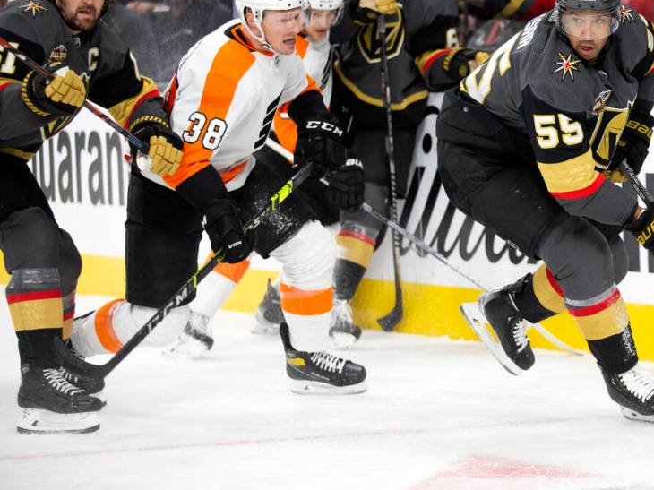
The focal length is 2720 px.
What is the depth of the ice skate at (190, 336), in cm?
954.7
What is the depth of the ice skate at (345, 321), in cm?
985.9
